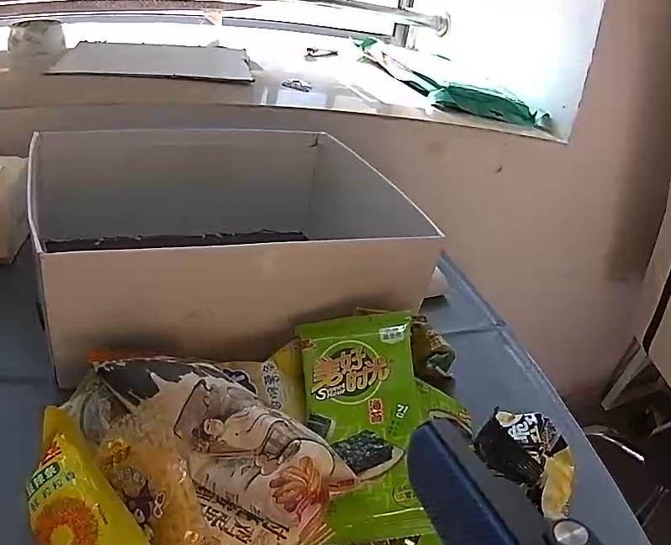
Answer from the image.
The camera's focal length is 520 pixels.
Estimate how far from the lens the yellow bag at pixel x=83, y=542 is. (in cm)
roughly 20.3 cm
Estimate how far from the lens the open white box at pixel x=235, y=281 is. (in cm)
roughly 32.8 cm
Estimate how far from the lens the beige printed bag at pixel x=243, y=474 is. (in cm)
roughly 23.9 cm
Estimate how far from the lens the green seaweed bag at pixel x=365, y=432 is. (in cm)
roughly 30.1 cm
